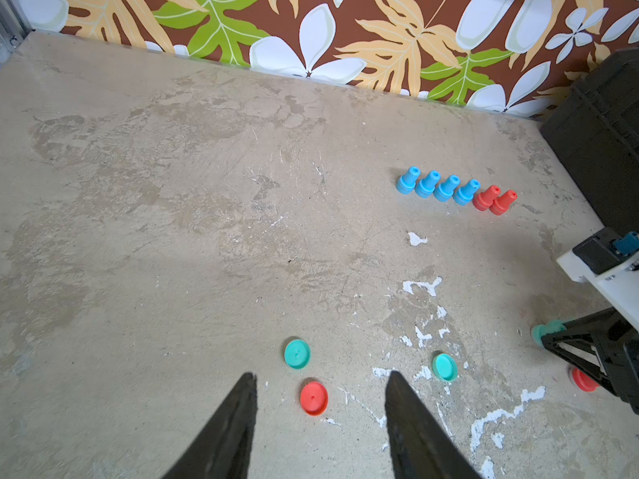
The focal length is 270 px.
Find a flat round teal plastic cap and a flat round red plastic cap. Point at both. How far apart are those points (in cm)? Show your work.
Flat round teal plastic cap: at (296, 353), depth ≈ 27.0 cm
Flat round red plastic cap: at (313, 397), depth ≈ 25.6 cm
Difference across the image ≈ 3.8 cm
Depth difference = 27.0 - 25.6 = 1.4 cm
Distance = √(difference across the image² + depth difference²) = √(3.8² + 1.4²) = 4.0 cm
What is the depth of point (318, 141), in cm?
43.5
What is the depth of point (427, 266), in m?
0.364
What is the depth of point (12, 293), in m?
0.241
